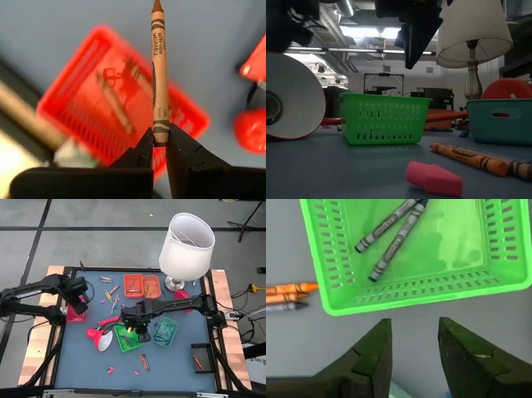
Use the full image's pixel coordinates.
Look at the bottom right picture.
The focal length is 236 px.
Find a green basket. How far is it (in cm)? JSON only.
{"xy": [334, 300], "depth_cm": 18.4}
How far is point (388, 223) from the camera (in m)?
0.210
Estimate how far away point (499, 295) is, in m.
0.219
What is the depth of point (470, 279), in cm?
19.4
